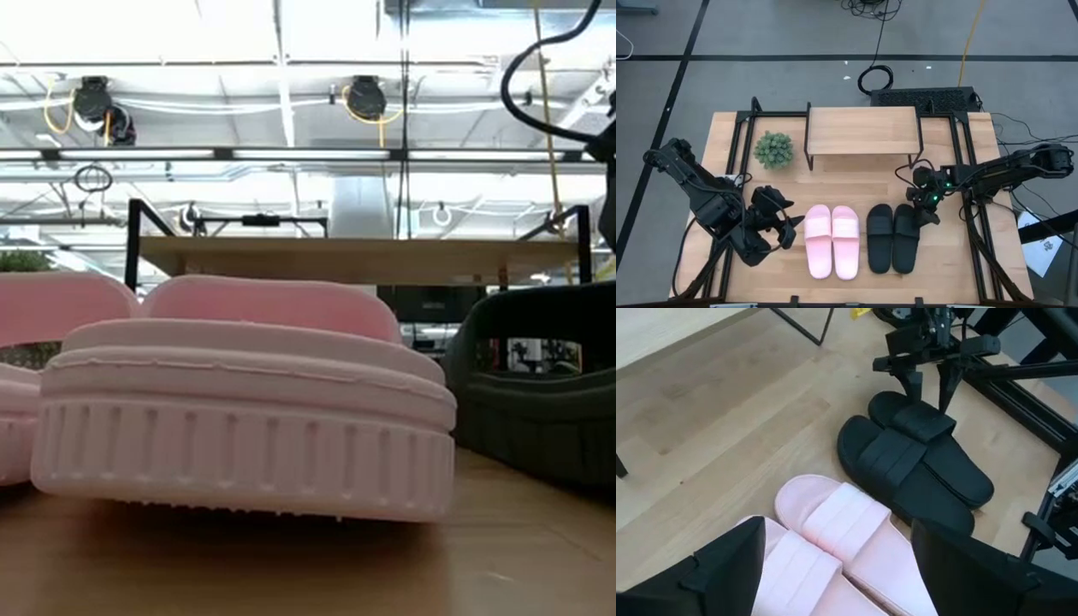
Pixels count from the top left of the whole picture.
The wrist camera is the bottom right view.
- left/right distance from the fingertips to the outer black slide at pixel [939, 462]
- 18.0 cm to the right
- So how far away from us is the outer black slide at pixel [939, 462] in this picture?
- 46.4 cm
